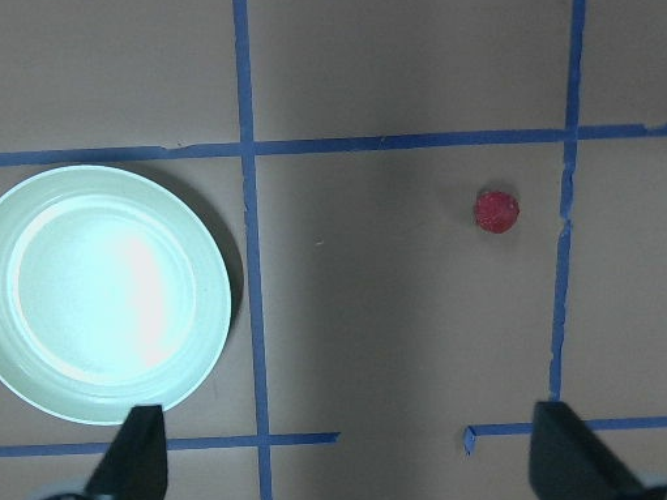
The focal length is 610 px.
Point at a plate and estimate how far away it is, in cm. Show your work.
Pixel: (97, 291)
Edges: (96, 166), (96, 423)
Span in the image = 423 - 166 = 257 px
Real span: about 19.9 cm
Depth = focal length * real span / span in the image = 610 * 19.9 / 257 = 47.2 cm
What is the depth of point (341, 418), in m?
0.504
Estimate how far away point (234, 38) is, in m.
0.434
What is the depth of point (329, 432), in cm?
50.7
